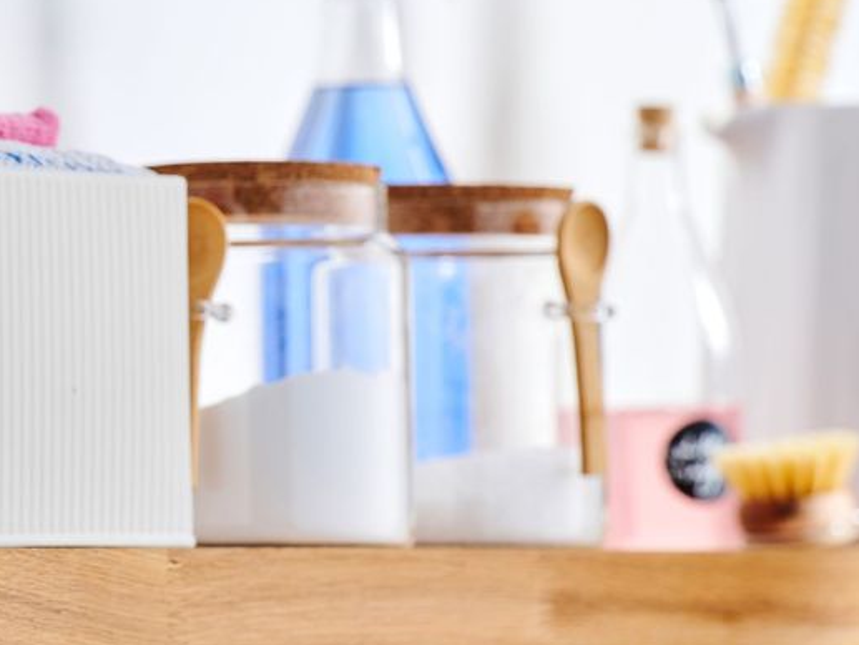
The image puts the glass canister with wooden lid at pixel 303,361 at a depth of 1.39 meters.
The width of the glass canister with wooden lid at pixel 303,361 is 0.08 meters.
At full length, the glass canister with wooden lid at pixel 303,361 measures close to 0.15 meters.
